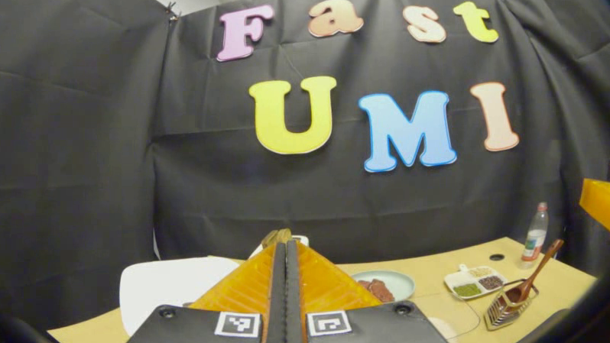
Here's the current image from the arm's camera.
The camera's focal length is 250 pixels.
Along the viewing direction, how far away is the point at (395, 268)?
about 73.8 cm
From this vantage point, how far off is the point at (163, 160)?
about 101.8 cm
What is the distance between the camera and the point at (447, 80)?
about 76.5 cm
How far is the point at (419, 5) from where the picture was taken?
about 78.6 cm
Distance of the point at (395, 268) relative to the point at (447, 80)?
about 79.5 cm
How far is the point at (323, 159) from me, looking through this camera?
about 90.2 cm
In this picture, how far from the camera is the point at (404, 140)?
about 82.1 cm
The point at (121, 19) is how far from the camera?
about 70.3 cm
